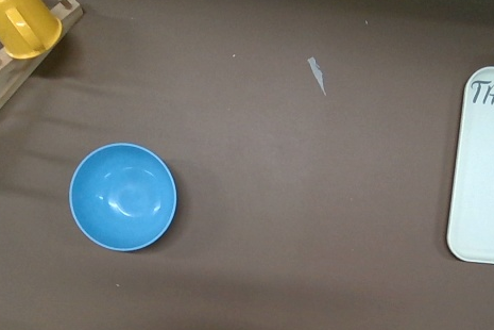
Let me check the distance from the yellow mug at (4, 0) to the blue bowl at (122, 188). 9.4 in
